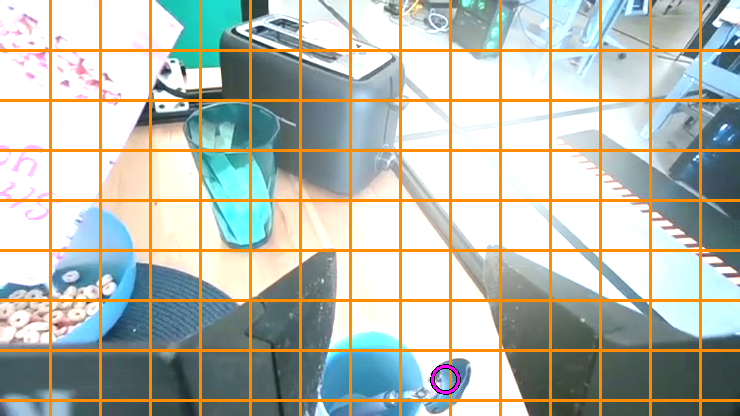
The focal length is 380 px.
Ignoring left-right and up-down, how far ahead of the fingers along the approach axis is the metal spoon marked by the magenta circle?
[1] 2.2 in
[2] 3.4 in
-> 2
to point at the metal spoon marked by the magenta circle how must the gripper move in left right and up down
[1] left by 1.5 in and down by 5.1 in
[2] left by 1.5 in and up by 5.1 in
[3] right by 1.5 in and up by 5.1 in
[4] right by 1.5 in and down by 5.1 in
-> 4
